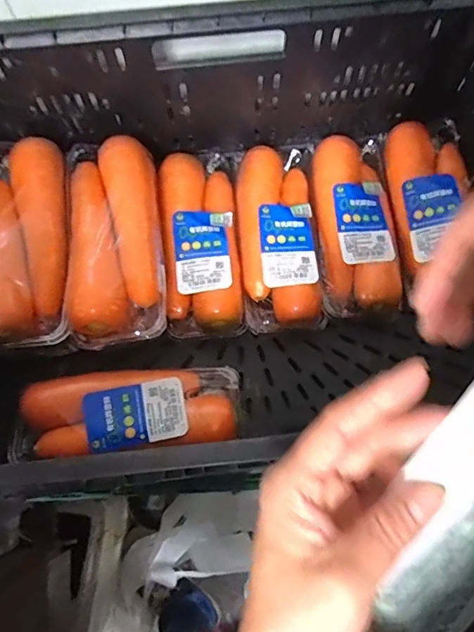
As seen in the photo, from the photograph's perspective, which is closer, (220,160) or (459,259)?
(459,259)

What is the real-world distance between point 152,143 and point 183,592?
0.986m

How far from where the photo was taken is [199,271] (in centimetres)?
54.9

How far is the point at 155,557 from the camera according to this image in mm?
1134

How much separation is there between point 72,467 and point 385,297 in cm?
37.6

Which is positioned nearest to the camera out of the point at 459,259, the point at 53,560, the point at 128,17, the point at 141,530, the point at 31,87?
the point at 459,259

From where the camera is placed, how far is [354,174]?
1.944 feet

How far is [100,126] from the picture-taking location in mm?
568

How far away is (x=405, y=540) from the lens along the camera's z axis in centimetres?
20.6

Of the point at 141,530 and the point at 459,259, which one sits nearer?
the point at 459,259

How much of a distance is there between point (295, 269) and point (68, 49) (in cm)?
31.1

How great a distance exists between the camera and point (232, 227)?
574 mm

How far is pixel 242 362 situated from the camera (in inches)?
22.34

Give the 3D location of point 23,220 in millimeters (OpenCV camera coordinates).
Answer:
(-221, -99, 513)

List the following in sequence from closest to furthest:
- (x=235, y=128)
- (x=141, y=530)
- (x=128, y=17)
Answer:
(x=128, y=17) < (x=235, y=128) < (x=141, y=530)

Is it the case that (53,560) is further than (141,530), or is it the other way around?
(141,530)

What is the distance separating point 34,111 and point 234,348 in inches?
13.37

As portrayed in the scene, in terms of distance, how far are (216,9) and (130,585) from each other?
3.689ft

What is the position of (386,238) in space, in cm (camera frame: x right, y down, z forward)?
(17.2, -8.9, 56.8)

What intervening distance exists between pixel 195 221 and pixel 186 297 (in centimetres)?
9.1

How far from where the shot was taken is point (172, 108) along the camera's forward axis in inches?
21.40

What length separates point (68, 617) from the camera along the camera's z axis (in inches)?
32.86

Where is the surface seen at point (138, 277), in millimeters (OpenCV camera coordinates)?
(-98, -38, 495)
